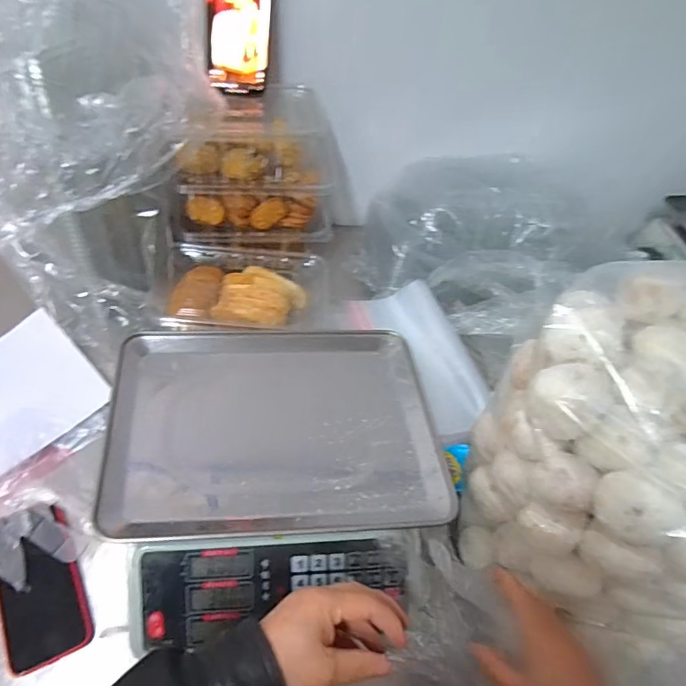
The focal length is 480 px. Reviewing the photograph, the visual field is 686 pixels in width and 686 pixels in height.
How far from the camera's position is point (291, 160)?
0.671 meters

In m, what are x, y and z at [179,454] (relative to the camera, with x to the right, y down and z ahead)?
(-0.162, 0.110, 0.449)

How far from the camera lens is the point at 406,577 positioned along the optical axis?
0.456m

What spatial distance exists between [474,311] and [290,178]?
32.9 cm

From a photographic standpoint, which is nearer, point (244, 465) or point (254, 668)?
point (254, 668)

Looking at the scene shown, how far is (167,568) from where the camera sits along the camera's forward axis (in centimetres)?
40.6

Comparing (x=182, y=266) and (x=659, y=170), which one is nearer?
(x=182, y=266)

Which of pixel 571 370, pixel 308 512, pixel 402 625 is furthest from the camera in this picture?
pixel 308 512

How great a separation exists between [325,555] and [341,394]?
16.6 cm

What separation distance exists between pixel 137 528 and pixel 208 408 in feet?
0.473

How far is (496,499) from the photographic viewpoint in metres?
0.454

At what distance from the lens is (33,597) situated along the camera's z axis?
1.385ft

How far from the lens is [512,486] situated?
414mm

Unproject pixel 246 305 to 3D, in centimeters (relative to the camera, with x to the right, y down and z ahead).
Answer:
(-13.7, -5.1, 66.4)

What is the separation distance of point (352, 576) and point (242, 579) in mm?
105

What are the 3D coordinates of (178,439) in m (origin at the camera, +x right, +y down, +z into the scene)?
(-0.166, 0.097, 0.459)

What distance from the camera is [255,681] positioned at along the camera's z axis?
27.6 centimetres

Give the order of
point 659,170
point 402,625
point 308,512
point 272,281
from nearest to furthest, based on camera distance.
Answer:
point 402,625 → point 308,512 → point 272,281 → point 659,170

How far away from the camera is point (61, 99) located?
1.576 ft

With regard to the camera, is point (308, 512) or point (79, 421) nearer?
point (308, 512)

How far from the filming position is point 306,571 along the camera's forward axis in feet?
1.430

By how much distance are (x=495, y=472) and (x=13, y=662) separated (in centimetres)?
47.6

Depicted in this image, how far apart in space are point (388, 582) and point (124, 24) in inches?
25.62
